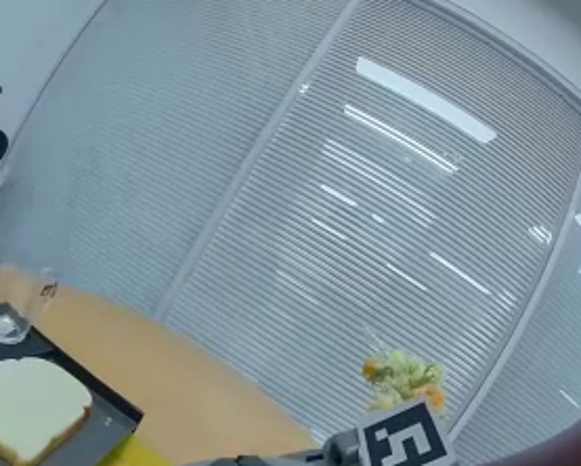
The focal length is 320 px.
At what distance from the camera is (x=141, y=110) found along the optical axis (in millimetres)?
1163

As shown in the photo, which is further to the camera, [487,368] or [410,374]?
[487,368]

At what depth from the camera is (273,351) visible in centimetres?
99.4

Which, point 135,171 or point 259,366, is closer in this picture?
point 259,366

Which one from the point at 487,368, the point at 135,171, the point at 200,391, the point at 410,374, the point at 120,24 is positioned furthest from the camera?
the point at 120,24

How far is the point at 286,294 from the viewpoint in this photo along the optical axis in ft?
3.375

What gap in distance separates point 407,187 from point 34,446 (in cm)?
115.1

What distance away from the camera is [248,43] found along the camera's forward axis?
1.203 m

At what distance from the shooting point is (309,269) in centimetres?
104.3

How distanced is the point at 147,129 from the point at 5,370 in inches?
43.94

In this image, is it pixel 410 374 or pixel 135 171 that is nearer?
pixel 410 374

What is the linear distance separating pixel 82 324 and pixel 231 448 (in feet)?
1.356

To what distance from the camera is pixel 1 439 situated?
0.142m

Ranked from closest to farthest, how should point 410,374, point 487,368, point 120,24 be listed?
point 410,374 → point 487,368 → point 120,24

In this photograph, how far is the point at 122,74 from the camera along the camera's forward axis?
3.935 ft

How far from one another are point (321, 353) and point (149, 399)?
25.27 inches

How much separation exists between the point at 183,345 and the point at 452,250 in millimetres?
924

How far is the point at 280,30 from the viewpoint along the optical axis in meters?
1.211

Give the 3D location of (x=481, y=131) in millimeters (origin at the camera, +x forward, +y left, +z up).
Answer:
(1132, -706, 389)

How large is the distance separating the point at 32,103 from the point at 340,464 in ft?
5.895

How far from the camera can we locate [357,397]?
0.964 metres

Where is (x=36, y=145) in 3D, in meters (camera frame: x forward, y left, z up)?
(1.160, 1.113, 0.449)

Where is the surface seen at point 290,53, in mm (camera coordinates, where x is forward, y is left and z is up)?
(1187, -18, 690)
